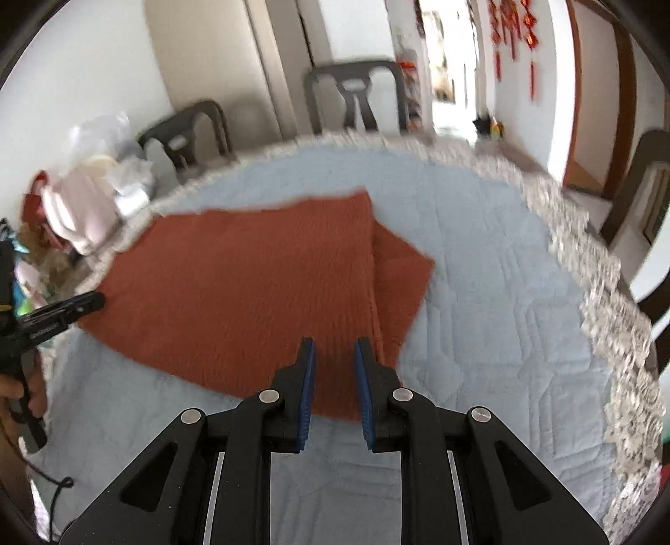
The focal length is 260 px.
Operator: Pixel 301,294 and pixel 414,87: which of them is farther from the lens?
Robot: Pixel 414,87 is farther.
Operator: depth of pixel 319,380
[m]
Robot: I'd estimate 0.134 m.
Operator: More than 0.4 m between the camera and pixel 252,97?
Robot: yes
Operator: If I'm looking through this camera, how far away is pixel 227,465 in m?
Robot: The depth is 0.047 m.
